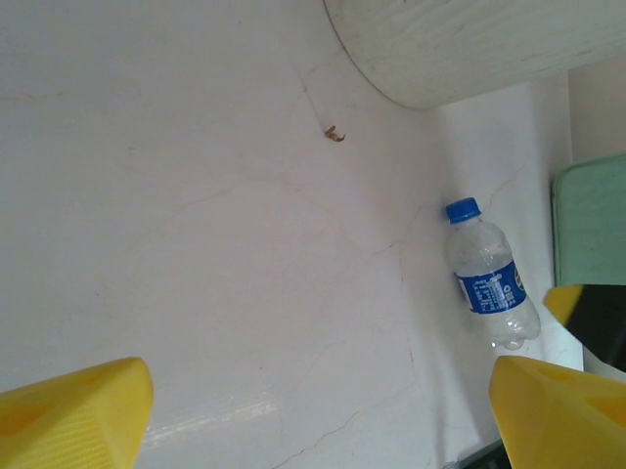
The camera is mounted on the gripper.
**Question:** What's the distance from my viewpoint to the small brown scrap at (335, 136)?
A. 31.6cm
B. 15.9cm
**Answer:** A

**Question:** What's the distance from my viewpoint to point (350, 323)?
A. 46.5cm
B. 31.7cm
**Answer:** B

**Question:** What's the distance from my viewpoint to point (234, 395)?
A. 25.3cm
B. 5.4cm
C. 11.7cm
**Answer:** A

